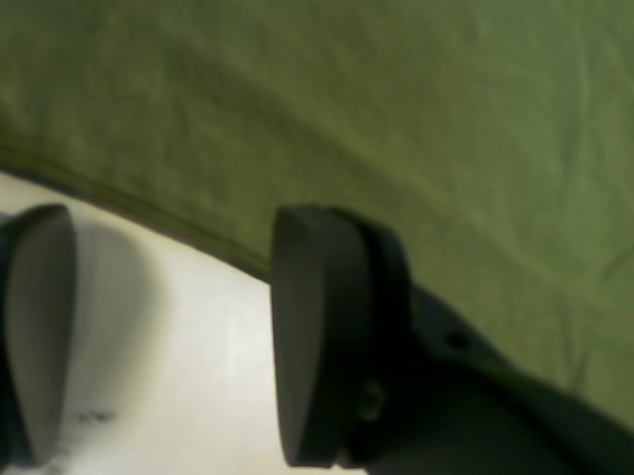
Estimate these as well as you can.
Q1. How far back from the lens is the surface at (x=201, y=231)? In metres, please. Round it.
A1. 0.13

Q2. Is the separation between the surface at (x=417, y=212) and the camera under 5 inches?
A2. No

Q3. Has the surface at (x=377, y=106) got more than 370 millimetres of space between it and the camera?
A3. No

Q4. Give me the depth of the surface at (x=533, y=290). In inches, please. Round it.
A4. 8

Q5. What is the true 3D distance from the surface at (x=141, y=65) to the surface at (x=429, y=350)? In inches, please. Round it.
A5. 3

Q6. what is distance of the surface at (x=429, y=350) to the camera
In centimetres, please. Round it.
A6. 8

